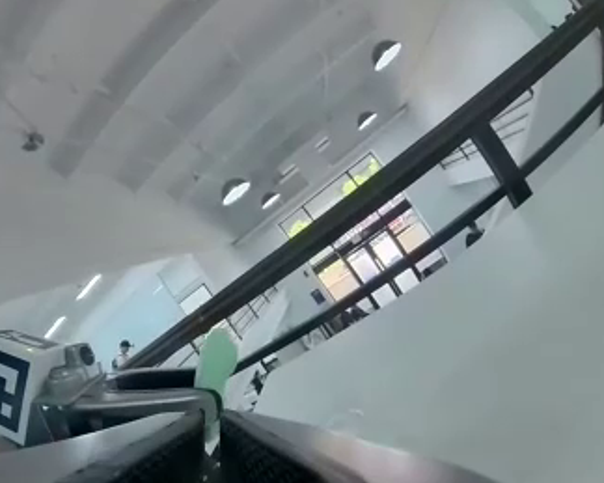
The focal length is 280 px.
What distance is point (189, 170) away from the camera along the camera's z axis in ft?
16.680

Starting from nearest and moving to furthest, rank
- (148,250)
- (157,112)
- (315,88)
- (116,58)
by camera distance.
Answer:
(116,58) → (157,112) → (148,250) → (315,88)

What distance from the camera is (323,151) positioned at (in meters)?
6.919

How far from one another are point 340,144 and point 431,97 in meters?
2.266

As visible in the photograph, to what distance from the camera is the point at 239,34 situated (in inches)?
139.63

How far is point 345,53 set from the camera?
527.1cm

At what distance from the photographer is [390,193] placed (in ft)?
2.527

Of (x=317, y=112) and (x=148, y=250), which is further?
(x=317, y=112)

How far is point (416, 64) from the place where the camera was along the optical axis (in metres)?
5.456

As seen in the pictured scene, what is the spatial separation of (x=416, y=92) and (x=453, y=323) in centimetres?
719.7

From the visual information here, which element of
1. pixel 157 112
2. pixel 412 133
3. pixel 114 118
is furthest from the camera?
pixel 412 133

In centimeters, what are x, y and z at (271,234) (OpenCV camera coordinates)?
(-72.8, -18.8, 686.4)

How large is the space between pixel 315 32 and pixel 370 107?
2.604m

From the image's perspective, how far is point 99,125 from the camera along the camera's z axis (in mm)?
2884

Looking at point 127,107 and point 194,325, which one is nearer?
point 194,325

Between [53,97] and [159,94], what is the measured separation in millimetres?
1518

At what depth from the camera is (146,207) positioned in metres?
4.509

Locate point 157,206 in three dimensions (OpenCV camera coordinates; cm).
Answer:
(-266.6, -73.7, 484.5)

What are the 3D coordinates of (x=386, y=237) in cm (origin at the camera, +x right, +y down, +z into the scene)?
(212.5, -11.2, 732.0)

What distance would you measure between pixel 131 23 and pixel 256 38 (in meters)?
1.966

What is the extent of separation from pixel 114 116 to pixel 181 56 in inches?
46.72

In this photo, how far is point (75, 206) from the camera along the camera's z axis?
3001 mm

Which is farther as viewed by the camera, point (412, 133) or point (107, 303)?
point (412, 133)
